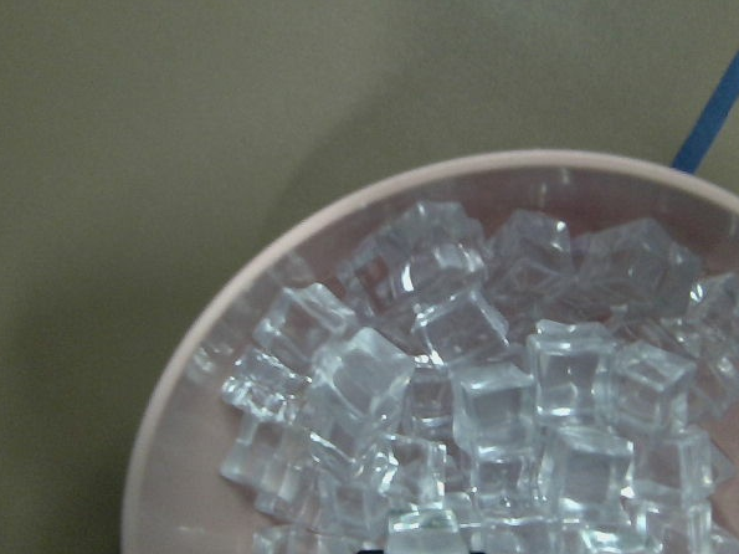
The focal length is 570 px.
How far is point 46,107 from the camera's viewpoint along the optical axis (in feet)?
0.929

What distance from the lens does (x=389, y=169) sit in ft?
0.938

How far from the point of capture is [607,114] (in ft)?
0.934

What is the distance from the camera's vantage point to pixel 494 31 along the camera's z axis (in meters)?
0.282

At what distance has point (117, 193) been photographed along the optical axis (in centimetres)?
28.7

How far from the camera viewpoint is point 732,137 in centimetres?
28.4

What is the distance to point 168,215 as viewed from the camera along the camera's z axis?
0.288 meters

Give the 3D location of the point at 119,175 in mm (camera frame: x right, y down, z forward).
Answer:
(-124, -50, 287)

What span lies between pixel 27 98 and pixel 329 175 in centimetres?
15.3

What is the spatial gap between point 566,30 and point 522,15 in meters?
0.023

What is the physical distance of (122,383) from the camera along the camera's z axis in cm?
29.4

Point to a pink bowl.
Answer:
[198, 389]

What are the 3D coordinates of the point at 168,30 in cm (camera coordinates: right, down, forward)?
(-9.8, -12.1, 28.1)

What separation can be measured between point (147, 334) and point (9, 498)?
0.114m

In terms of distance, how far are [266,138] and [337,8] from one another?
0.072 meters
